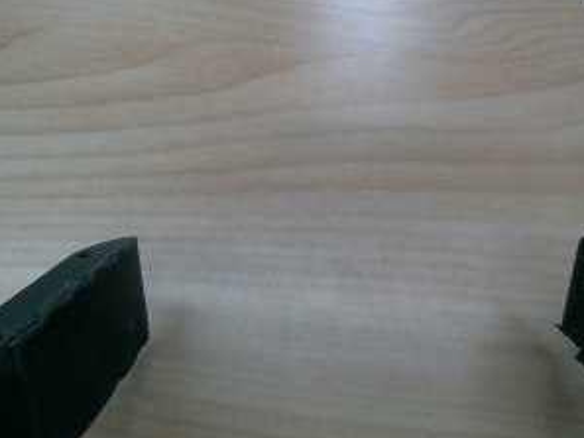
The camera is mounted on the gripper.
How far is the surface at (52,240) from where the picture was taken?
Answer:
about 114 mm
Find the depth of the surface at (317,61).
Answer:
about 142 mm
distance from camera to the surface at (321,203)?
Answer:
about 117 mm
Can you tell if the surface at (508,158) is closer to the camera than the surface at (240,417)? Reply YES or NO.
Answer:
NO
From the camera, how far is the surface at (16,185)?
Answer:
about 122 mm
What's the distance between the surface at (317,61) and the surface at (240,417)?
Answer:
about 109 mm
